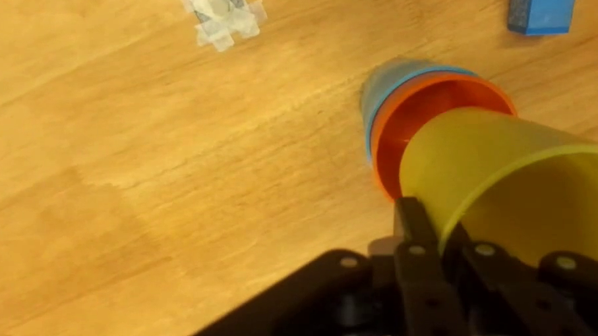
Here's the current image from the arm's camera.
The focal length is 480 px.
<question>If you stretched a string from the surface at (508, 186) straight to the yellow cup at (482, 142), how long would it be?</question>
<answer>~2.8 inches</answer>
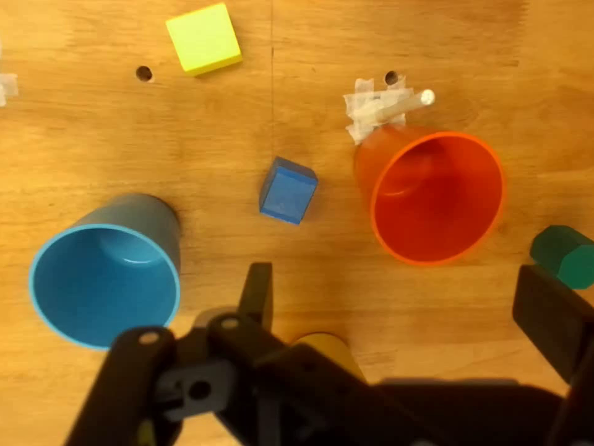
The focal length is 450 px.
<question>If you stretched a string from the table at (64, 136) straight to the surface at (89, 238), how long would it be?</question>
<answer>~2.6 inches</answer>
